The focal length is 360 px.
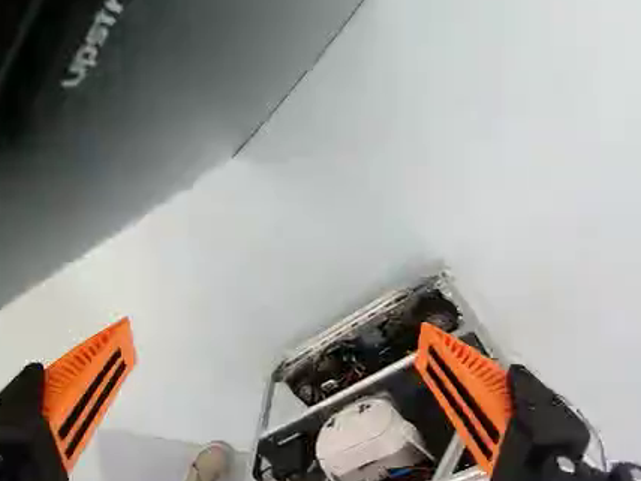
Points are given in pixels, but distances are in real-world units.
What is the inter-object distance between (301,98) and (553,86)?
0.507 metres

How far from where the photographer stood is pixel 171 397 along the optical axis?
1097 mm

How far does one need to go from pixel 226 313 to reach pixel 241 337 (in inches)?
3.46

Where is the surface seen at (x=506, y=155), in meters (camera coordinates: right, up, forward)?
(0.397, 0.183, 0.827)

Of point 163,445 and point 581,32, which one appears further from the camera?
point 163,445

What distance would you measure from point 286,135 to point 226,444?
40.59 inches

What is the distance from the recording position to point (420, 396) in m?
0.669

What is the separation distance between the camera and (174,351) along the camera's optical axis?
1.030 metres

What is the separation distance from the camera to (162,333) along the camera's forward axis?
1.007 metres

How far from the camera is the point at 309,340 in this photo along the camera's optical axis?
975 millimetres

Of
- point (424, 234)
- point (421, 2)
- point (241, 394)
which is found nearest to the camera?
point (421, 2)

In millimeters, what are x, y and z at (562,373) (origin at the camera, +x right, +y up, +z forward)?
(637, -356, 1009)

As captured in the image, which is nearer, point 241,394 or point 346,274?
point 346,274

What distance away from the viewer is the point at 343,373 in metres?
0.911

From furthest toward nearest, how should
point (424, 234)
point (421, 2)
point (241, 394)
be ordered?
point (241, 394), point (424, 234), point (421, 2)

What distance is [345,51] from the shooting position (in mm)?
759

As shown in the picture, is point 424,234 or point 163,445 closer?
point 424,234

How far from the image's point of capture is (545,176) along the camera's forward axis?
0.841 m

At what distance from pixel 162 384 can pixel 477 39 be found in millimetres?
1223

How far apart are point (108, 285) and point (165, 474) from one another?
0.792m

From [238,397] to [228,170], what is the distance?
2.339 ft

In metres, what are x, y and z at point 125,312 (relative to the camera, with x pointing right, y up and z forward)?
(-0.578, -0.213, 0.986)

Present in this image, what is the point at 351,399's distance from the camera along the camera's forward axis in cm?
71.0
